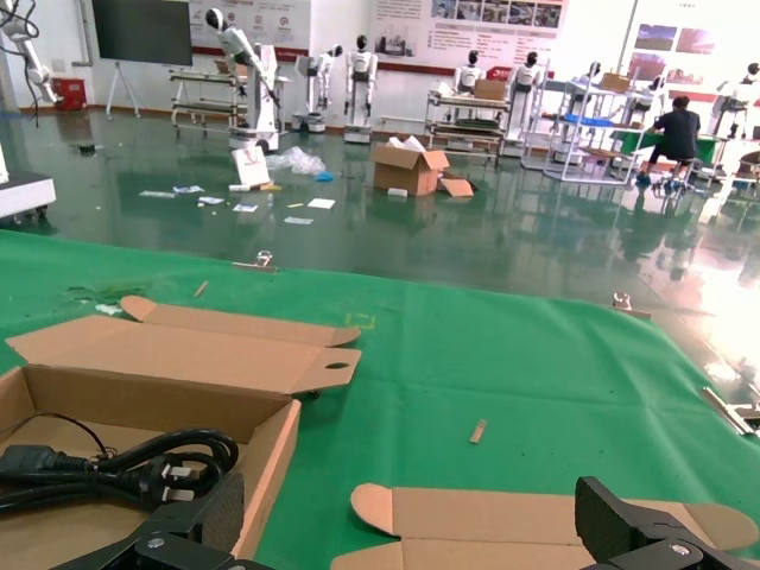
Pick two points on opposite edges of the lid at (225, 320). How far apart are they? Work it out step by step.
Real size ≈ 29.2 cm
Edges: (121, 306), (354, 339)
Size in pixels = √((354 - 121)² + (339 - 306)²) = 235 px
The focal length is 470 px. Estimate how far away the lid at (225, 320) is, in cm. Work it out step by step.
Depth = focal length × real size / size in pixels = 470 × 29.2 / 235 = 58.4 cm
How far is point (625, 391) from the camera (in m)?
0.52
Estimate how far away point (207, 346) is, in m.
0.50
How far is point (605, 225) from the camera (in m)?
3.97
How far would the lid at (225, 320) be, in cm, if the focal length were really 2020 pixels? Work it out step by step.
Depth = focal length × real size / size in pixels = 2020 × 29.2 / 235 = 251.0 cm
